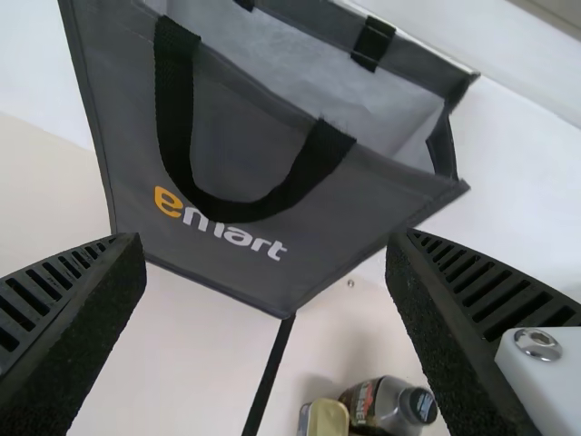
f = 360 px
Query: I want the one farther from the camera, the bag at pixel (246, 154) or the point at (296, 268).
Result: the point at (296, 268)
Query: Please report the distance between the lens and the point at (93, 169). Roughly is fine. Write numbers in words.
Result: fifty-eight centimetres
Query: Is the point at (209, 372) in front of the point at (526, 375), as seen from the camera?
Result: no
